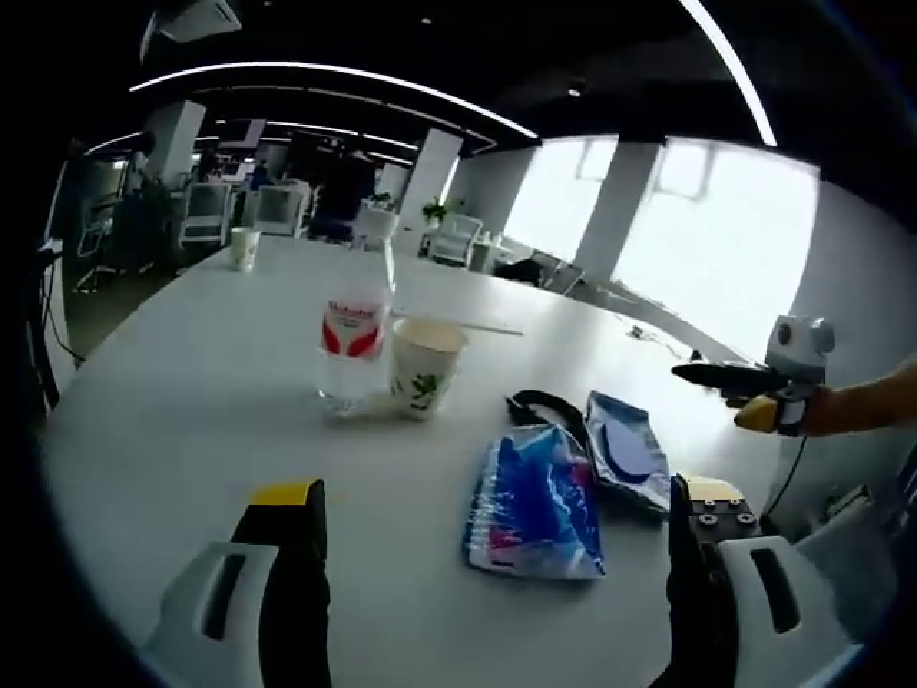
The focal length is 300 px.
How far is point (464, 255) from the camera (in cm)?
333.6
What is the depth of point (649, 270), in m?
2.458
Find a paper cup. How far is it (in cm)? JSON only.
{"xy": [427, 336], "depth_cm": 29.9}
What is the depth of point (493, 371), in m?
0.433
